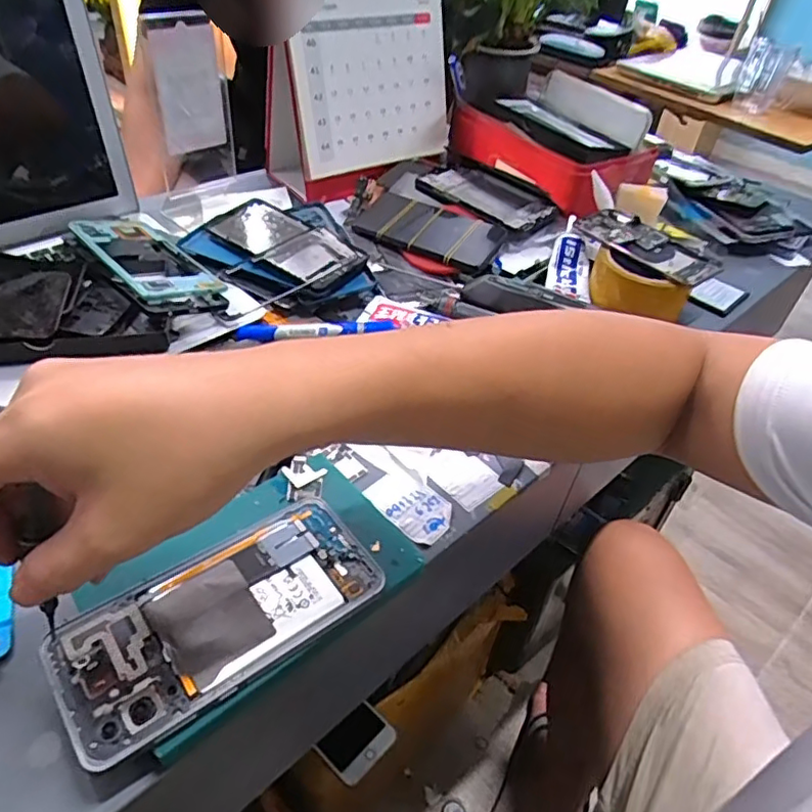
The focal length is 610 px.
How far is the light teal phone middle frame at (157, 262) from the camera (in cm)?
54.6
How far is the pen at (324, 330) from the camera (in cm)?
50.9
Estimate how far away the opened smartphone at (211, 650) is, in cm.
31.8
